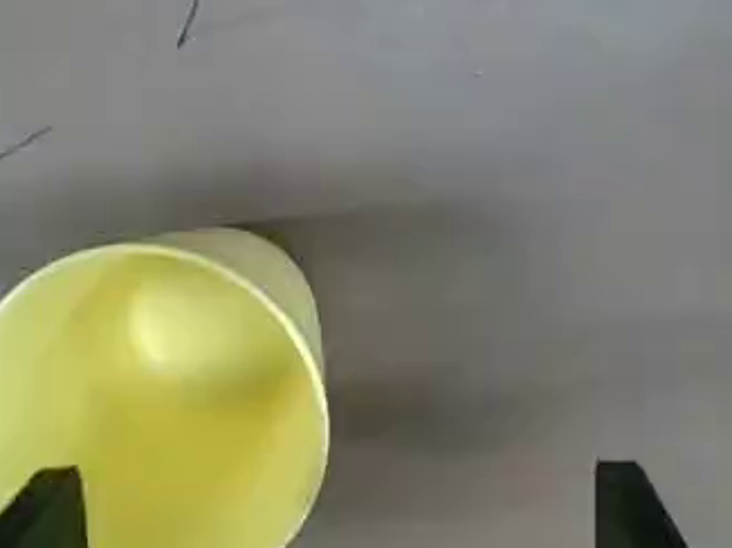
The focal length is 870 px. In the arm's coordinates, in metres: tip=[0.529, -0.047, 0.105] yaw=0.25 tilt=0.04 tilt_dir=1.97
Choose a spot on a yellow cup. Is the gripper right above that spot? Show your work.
Yellow cup: at (142, 409)
Spot straight below the gripper: (370, 324)
Offset right in the image ≈ -0.063 m
Offset up in the image ≈ -0.019 m
Image right, in the arm's axes = (cos(yaw), sin(yaw)) = (cos(0.25), sin(0.25)) = (0.969, 0.247)
Image up, in the arm's axes = (-sin(yaw), cos(yaw)) = (-0.247, 0.969)
Move = offset right · image right + offset up · image up = -0.063 · (0.969, 0.247) + (-0.019) · (-0.247, 0.969) = (-0.056, -0.034) m
Target = tip + move = (0.529, -0.047) + (-0.056, -0.034) = (0.473, -0.081) m
Distance to move = √((-0.056)² + (-0.034)²) = 0.066 m
Lined up (within 0.02 m)? 0.066 ≥ 0.02, so no
